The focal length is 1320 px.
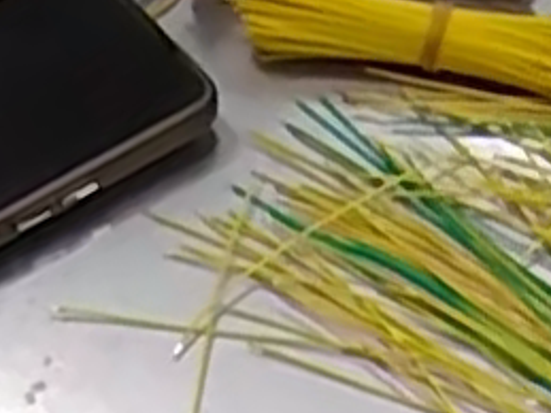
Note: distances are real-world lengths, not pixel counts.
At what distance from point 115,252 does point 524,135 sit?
10.9cm

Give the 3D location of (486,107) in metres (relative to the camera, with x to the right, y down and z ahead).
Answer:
(0.055, -0.026, 0.348)

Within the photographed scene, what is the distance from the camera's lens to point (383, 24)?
35.3 cm

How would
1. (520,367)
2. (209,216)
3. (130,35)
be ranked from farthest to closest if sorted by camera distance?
(130,35) → (209,216) → (520,367)

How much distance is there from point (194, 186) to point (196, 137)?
1.3 centimetres

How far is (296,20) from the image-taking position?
1.166ft

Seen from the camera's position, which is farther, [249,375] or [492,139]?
[492,139]

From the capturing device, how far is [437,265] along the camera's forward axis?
321mm

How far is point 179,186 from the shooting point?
0.34 m

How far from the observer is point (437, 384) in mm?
297

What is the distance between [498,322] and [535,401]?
0.072 feet

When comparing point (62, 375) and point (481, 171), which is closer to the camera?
point (62, 375)

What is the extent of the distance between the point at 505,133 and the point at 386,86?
35 mm

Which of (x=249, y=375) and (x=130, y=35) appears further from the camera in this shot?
(x=130, y=35)

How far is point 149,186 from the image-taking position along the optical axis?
34.1cm

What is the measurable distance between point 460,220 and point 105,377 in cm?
9.5

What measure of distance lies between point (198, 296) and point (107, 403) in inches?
1.33

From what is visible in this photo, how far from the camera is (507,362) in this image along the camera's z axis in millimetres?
300

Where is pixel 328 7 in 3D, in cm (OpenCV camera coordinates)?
(1.4, -5.4, 35.4)

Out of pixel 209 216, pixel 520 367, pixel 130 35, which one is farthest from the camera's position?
pixel 130 35

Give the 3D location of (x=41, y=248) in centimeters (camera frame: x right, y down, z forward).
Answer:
(-5.9, 1.0, 33.0)

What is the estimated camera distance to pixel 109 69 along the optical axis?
417 mm

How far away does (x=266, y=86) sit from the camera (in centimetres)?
37.4
